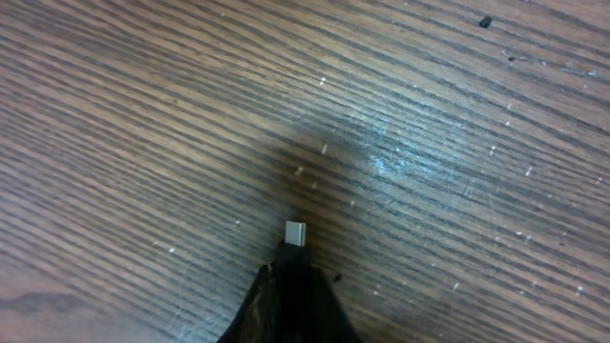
At what distance from the camera does pixel <387, 120> appear? Tell me briefly.
Answer: I'd say 10.2 centimetres.
Give me the depth of pixel <538, 220>. Tell me briefly.
Answer: Depth: 9.7 centimetres.
What depth would a depth sensor at the camera report for pixel <34, 78>? Tell me briefly.
Answer: It's about 11.4 centimetres away.
What's the range from the camera to pixel <134, 127>? Tell me briefly.
Answer: Around 10.9 centimetres.
Give me the range from the camera to pixel <560, 220>. Tell me briefly.
Answer: Approximately 9.6 centimetres.
What distance is pixel <578, 176> from the camera at? Tell me briefly.
Answer: Looks like 9.6 centimetres.
Pixel <280, 251> is how far from the camera? Tell me briefly.
Answer: Maybe 10.1 centimetres.
If I drew a straight line from pixel <560, 220> to pixel <538, 220>, how long would it be? Tell me briefly.
Answer: Just about 0.7 centimetres.
